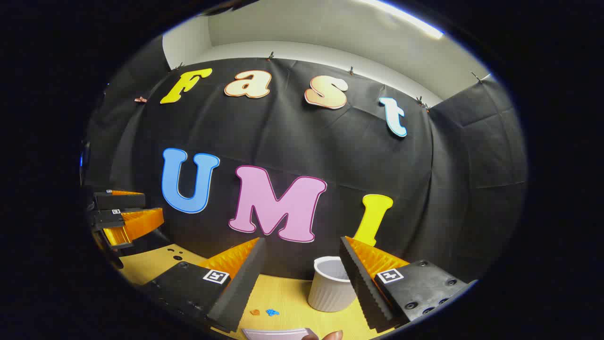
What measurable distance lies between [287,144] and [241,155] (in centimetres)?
18.6

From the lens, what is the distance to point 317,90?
60.0 centimetres

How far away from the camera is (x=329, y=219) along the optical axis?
58.0 centimetres

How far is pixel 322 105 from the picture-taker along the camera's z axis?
592mm

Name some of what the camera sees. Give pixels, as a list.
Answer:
- yellow desk (288, 297)

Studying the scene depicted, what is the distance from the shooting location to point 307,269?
1.899 feet

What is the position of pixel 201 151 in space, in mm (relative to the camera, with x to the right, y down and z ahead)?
(-426, -107, 525)

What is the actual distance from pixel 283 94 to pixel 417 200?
0.91 meters

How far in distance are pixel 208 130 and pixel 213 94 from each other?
0.23 meters

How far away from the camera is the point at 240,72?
0.57m

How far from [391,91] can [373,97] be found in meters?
0.19

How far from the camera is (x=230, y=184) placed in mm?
541

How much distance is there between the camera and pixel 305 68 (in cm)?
61.5

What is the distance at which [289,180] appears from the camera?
565 millimetres

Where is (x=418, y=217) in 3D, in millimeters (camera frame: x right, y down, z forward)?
(660, 286, 639)
